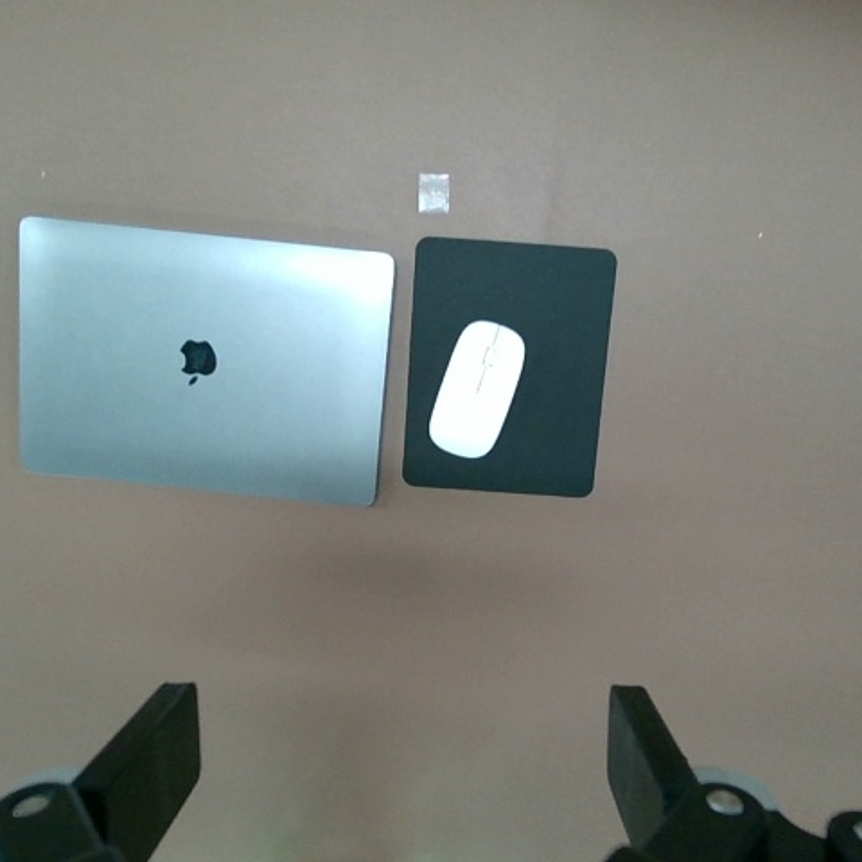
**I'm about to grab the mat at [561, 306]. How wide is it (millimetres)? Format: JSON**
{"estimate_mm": 160}

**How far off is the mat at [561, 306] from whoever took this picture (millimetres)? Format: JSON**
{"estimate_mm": 567}

